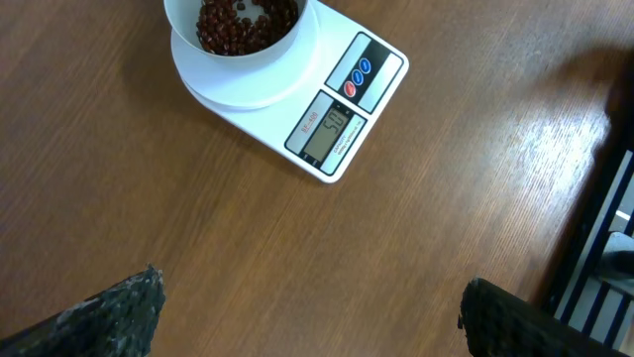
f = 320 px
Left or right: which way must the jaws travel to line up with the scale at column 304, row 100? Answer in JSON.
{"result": "left"}
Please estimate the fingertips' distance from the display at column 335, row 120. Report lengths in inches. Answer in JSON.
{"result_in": 9.4}
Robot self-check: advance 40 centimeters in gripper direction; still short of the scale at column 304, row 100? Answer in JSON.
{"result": false}
